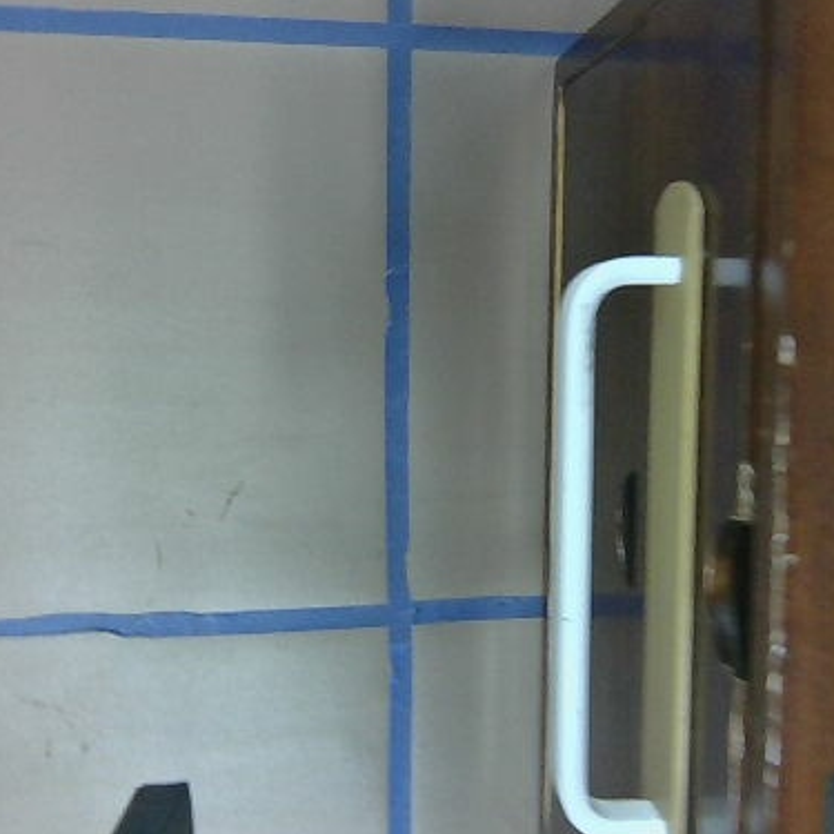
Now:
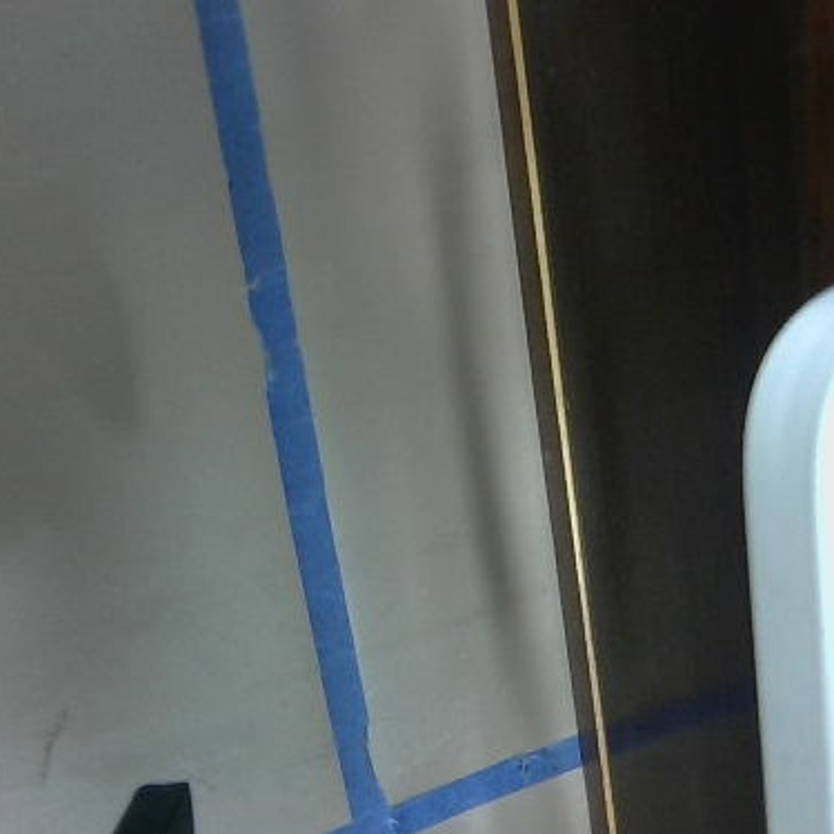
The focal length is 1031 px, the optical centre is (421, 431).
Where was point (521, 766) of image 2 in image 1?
[502, 603]
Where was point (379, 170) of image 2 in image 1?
[473, 221]
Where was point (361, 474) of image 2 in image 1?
[431, 392]
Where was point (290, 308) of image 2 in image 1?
[408, 288]
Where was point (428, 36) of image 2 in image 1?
[514, 152]
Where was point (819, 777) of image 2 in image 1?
moved
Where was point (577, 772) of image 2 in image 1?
[537, 620]
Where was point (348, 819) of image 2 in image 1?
[385, 600]
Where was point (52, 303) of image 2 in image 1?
[283, 260]
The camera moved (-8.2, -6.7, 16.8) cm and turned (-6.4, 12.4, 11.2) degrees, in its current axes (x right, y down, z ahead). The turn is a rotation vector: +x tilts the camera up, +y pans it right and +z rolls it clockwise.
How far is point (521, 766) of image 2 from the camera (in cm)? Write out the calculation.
Same point in image 1: (502, 603)
Lens distortion: small
With the camera's turn undone = (502, 603) rotated by (6.4, -12.4, -11.2) degrees = (300, 490)
Shift in y = 490 - 766 = -276 px
Pixels from centre = 490 - 431 = 59 px
Depth = (focal length * move down - pixels from centre * move ahead) / shift = (1031 * (-6.7) - 59 * 16.8) / (-276) = (-6907.7 - 991.2) / (-276) = -7898.9 / (-276) = 28.6 cm
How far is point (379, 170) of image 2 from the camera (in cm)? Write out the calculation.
Same point in image 1: (473, 221)
Lens distortion: small
With the camera's turn undone = (473, 221) rotated by (6.4, -12.4, -11.2) degrees = (192, 109)
Shift in x = 192 - 379 = -187 px
Pixels from centre = 192 - 421 = -229 px
Depth = (focal length * move right - pixels from centre * move ahead) / shift = (1031 * (-8.2) - (-229) * 16.8) / (-187) = (-8454.2 - (-3847.2)) / (-187) = -4607 / (-187) = 24.6 cm
